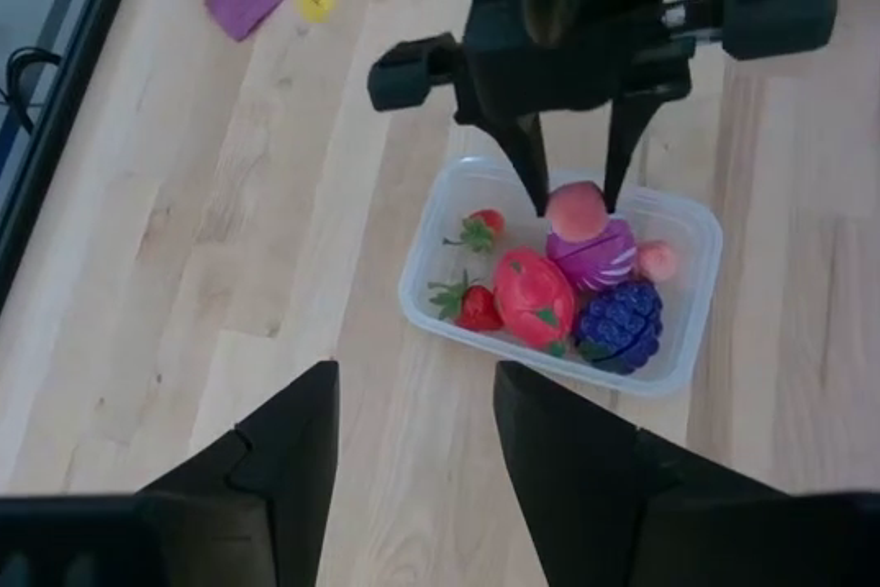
[request] I'd like to know the width of the larger red fruit at (x=535, y=291).
[A] 2 centimetres
[B] 5 centimetres
[C] 3 centimetres
[reply] B
[request] From the larger red fruit at (x=535, y=291), how far is the small red strawberry at (x=484, y=225)?
[A] 7 centimetres
[B] 12 centimetres
[reply] A
